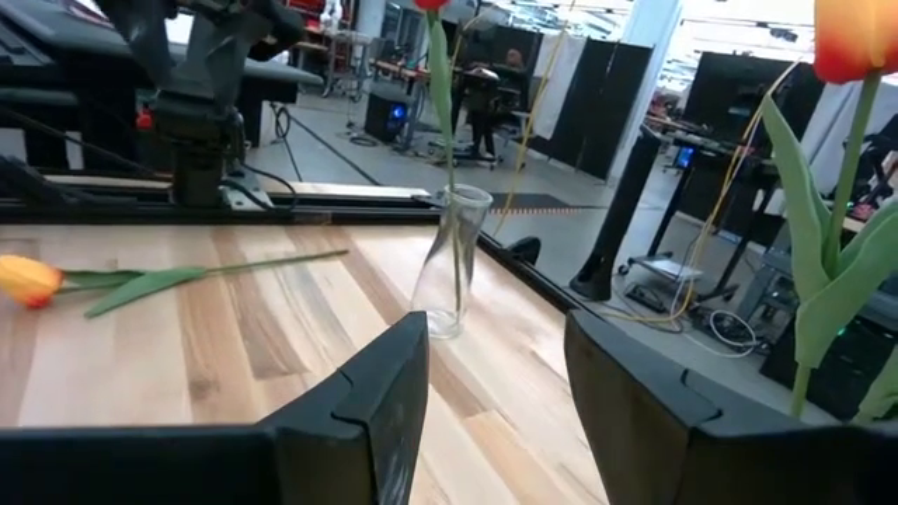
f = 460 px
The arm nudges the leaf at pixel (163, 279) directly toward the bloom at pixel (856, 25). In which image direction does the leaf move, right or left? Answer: right
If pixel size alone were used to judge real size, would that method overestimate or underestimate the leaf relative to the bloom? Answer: underestimate
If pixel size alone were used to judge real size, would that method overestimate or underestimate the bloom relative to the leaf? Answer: overestimate
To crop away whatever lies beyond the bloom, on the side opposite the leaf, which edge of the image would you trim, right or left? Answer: right
